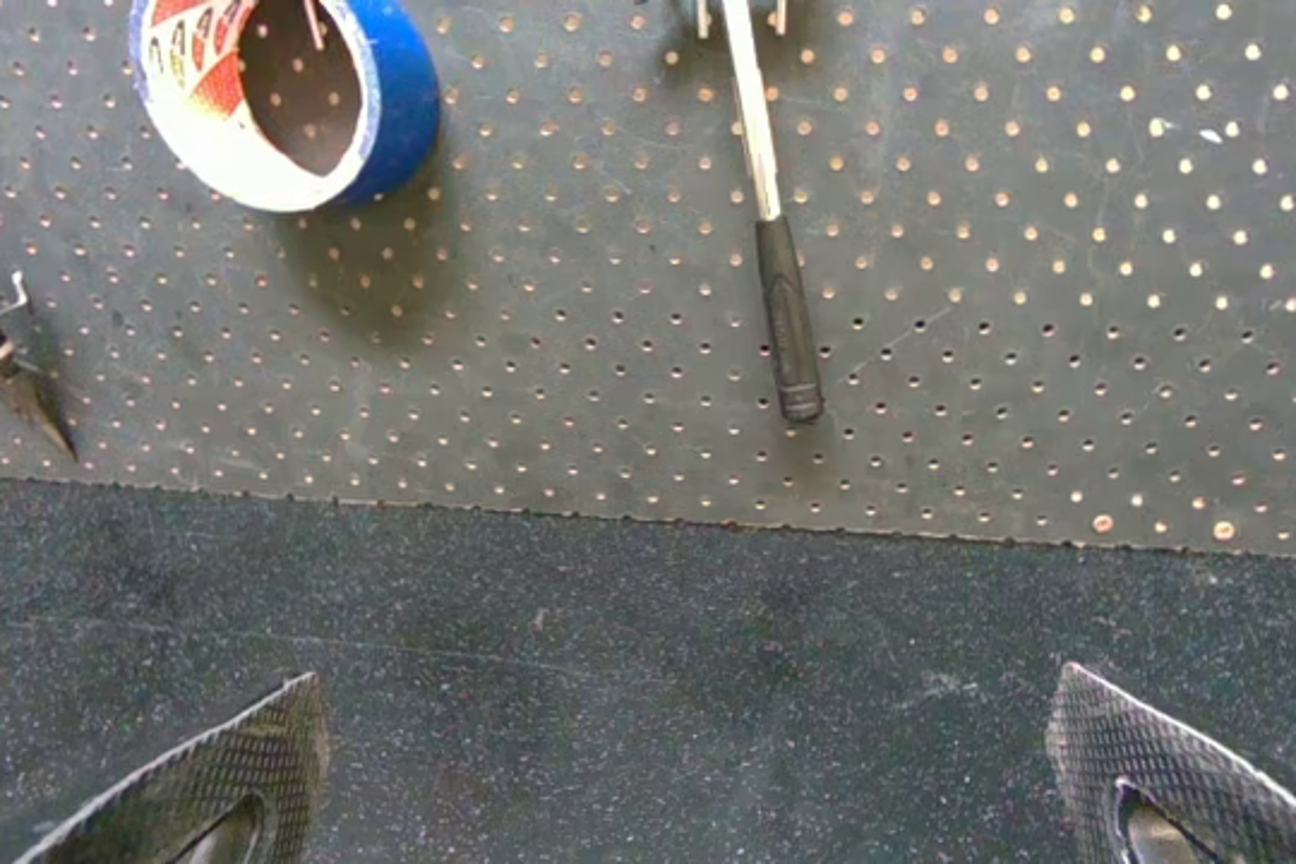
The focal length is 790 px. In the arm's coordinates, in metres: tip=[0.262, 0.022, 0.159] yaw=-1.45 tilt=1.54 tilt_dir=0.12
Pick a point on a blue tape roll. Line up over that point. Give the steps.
Blue tape roll: at (210, 75)
Where the gripper would land: below the picture
Offset right in the picture ≈ -0.184 m
Offset up in the picture ≈ 0.249 m
Picture right, in the arm's axes = (cos(yaw), sin(yaw)) = (cos(-1.45), sin(-1.45)) = (0.121, -0.993)
Picture up, in the arm's axes = (-sin(yaw), cos(yaw)) = (0.993, 0.121)
Move = offset right × picture right + offset up × picture up = -0.184 × (0.121, -0.993) + 0.249 × (0.993, 0.121) = (0.225, 0.213) m
Goal = tip + move = (0.262, 0.022) + (0.225, 0.213) = (0.487, 0.235) m
Distance to move = √(0.225² + 0.213²) = 0.310 m
Lined up to begin with (within 0.02 m)? 0.310 ≥ 0.02, so no
